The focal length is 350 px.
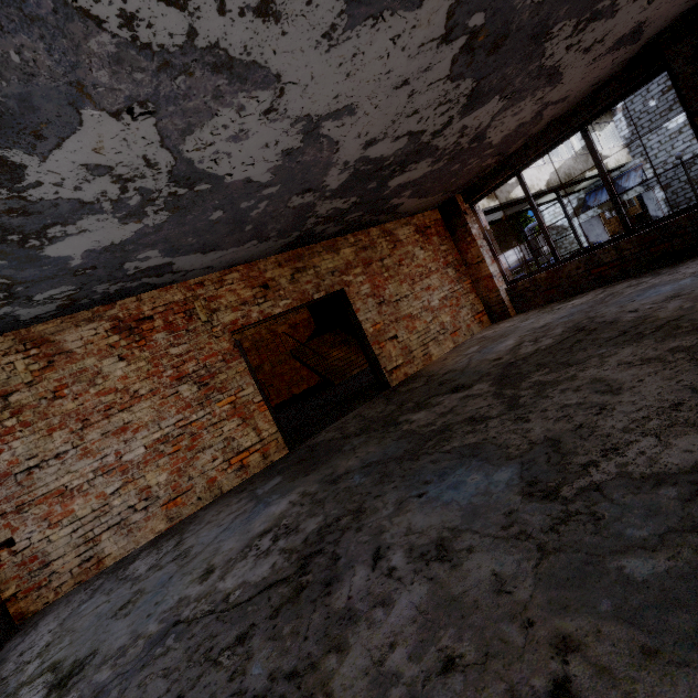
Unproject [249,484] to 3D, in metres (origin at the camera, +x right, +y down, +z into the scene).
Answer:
(-1.42, 1.94, 5.06)

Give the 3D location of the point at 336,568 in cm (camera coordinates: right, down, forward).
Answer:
(-8, 139, 224)

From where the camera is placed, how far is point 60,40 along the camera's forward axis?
1.73 metres

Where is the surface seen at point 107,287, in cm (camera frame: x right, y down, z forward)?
(-309, -79, 454)

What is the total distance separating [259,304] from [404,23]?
4.33m

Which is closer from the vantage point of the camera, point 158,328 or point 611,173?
point 158,328

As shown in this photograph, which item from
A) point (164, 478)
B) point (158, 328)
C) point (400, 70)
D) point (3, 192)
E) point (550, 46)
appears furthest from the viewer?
point (158, 328)

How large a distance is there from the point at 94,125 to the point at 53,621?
459 cm

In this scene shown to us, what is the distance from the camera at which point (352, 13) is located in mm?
2334

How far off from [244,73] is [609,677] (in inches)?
138

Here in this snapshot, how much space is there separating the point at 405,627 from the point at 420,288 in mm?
7062

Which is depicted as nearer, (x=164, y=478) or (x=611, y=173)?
(x=164, y=478)

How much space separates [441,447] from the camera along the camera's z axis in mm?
3251

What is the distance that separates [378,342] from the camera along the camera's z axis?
7145 mm

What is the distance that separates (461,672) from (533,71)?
5712 millimetres

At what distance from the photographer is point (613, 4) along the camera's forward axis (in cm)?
367

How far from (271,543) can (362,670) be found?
1.69m

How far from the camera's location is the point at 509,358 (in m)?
5.02

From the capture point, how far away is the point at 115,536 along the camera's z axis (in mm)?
4562

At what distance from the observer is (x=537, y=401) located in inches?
127

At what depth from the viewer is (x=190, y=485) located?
5.07 meters

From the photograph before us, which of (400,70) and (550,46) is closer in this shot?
(400,70)

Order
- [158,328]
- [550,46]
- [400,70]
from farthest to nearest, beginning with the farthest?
1. [158,328]
2. [550,46]
3. [400,70]
